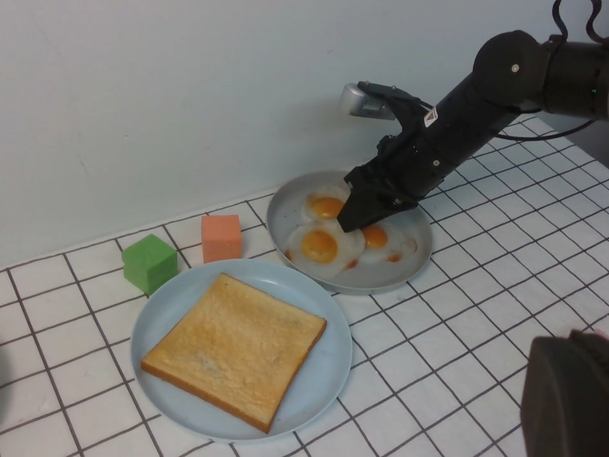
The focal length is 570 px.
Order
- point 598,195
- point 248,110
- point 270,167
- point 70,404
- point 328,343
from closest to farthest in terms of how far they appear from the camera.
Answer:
point 70,404, point 328,343, point 248,110, point 270,167, point 598,195

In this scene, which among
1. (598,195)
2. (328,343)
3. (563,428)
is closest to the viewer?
(563,428)

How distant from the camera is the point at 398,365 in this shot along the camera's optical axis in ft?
1.741

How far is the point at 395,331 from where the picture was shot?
1.839 feet

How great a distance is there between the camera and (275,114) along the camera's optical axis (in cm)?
61.7

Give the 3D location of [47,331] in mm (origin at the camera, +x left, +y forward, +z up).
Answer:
(220, 511, -88)

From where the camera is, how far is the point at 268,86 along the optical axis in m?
0.587

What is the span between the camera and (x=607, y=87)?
403mm

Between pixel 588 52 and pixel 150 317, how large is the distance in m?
0.419

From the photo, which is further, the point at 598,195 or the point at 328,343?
the point at 598,195

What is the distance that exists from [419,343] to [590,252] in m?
0.292

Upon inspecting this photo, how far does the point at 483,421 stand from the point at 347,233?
245mm

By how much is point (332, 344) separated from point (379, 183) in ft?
0.521

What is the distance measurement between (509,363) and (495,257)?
152mm

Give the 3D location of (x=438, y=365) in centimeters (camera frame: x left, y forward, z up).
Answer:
(-12.7, 53.6, -13.1)

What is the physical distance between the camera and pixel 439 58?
70.5 cm

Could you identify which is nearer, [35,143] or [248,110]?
[35,143]

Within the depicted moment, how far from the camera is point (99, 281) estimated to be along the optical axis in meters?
0.558

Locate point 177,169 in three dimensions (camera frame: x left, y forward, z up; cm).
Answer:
(12.9, 59.5, 6.0)

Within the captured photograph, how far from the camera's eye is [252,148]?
0.632 meters

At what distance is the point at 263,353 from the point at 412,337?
15.3cm

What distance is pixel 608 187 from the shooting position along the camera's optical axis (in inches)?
31.71

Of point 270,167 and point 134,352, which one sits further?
point 270,167
